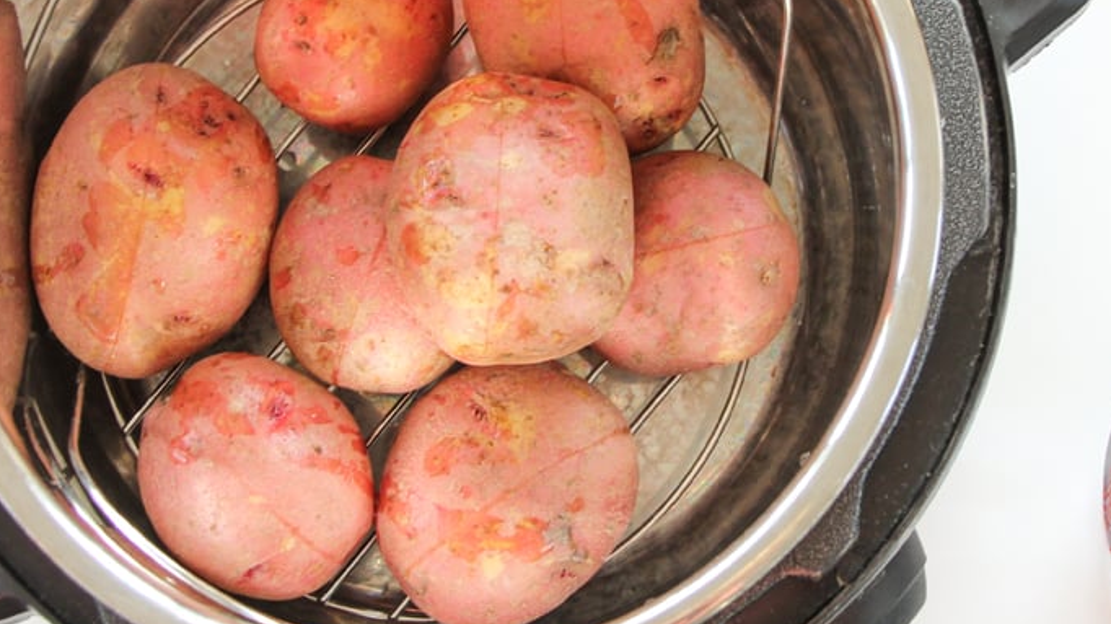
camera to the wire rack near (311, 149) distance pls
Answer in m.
0.448
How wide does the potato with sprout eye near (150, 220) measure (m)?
0.051
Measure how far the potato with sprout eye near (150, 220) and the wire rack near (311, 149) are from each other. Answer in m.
0.065
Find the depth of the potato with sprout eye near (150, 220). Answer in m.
0.390
